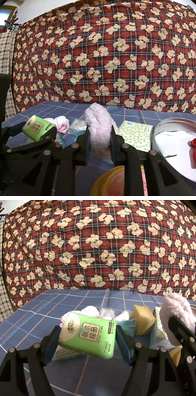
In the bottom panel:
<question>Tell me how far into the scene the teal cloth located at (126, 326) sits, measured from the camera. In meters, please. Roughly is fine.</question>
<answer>0.20</answer>
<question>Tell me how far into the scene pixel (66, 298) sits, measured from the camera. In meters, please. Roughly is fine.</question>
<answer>0.41</answer>
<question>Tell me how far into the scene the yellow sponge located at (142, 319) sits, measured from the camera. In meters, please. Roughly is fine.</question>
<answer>0.19</answer>
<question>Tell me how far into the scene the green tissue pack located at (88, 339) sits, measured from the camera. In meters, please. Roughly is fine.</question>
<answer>0.10</answer>
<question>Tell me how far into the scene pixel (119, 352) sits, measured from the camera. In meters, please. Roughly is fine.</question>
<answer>0.17</answer>
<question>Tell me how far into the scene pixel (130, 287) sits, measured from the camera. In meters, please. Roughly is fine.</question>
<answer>0.47</answer>
